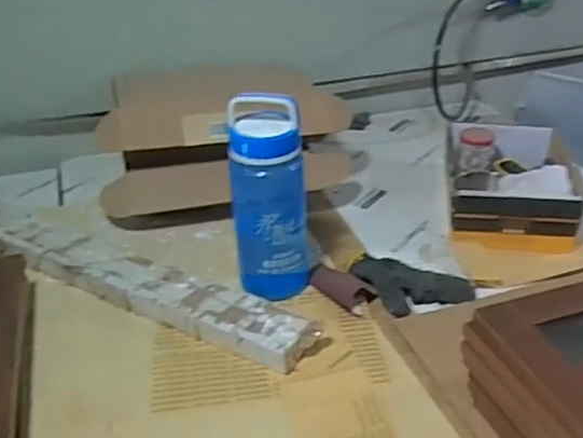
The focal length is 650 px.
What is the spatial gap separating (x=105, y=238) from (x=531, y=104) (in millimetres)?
1036

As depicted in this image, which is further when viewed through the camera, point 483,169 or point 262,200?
point 483,169

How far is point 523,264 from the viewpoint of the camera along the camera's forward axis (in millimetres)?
997

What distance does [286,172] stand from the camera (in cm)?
86.6

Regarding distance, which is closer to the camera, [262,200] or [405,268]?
[262,200]

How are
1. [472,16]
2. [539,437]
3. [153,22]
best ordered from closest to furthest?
1. [539,437]
2. [472,16]
3. [153,22]

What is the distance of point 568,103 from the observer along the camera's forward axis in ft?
4.977

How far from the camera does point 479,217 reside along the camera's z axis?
1047 millimetres

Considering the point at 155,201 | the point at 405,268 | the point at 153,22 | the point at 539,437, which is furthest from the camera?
the point at 153,22

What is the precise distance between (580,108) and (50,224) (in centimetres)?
120.2

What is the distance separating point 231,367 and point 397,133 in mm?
836

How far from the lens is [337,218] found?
1.163 m

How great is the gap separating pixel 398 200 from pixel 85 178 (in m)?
0.636

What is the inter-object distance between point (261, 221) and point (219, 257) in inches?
8.84

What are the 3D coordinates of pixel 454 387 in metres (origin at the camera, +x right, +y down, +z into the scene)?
(0.204, 0.211, 0.794)

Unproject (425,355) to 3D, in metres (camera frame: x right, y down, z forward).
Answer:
(0.177, 0.181, 0.844)

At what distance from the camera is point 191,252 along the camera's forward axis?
1.057m

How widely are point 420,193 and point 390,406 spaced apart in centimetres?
56.7

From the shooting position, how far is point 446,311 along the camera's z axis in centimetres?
93.3

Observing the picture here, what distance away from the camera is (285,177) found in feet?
2.847

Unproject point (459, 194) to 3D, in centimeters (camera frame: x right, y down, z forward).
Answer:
(27.0, -3.9, 102.8)

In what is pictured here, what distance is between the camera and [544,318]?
2.274 ft

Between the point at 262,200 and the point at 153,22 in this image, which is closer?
the point at 262,200
